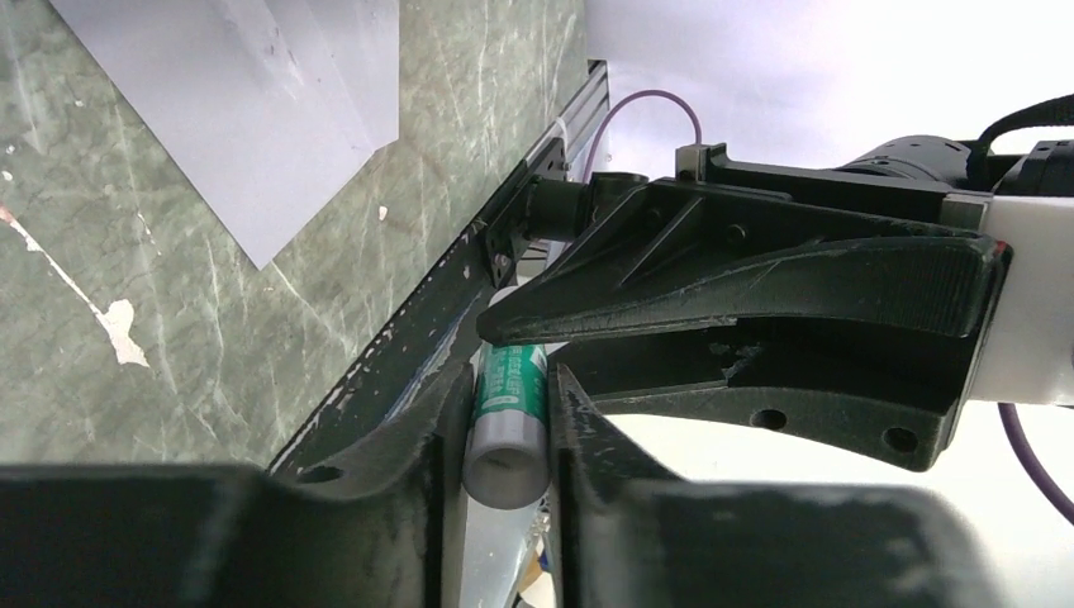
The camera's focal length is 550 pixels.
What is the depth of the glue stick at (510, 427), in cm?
9.8
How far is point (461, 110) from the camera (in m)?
0.442
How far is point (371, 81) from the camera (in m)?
0.336
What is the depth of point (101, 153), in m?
0.214
